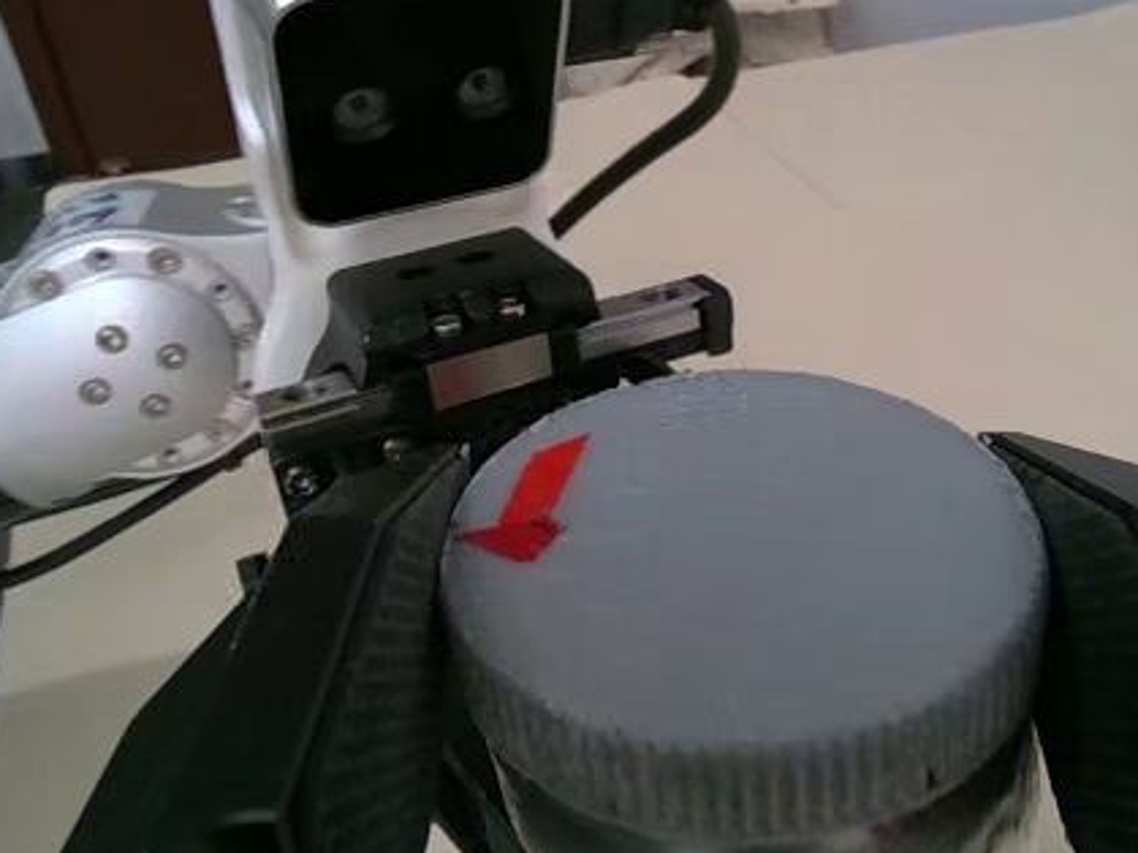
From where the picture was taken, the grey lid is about 3 in away.
